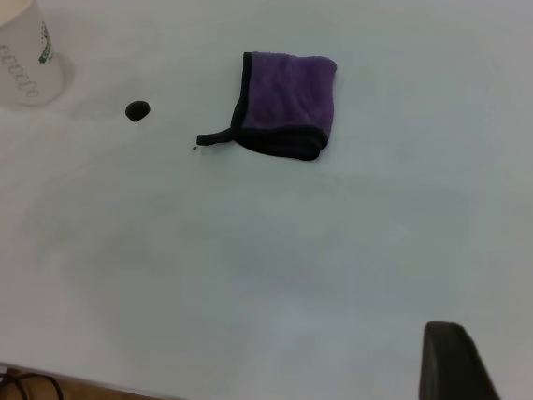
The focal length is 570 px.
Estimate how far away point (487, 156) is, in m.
0.56
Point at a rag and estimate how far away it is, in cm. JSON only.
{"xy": [283, 105], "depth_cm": 58.0}
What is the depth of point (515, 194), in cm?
53.8
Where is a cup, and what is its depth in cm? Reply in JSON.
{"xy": [27, 51], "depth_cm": 55.3}
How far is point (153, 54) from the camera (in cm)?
65.0
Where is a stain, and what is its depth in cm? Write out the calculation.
Position in the image: (138, 111)
Edge pixels: (129, 118), (145, 102)
Apparent size = sqrt((145 - 129)^2 + (118 - 102)^2) = 23 px
Physical size ≈ 2.5 cm
Distance = focal length * physical size / apparent size = 570 * 2.5 / 23 = 62.0 cm
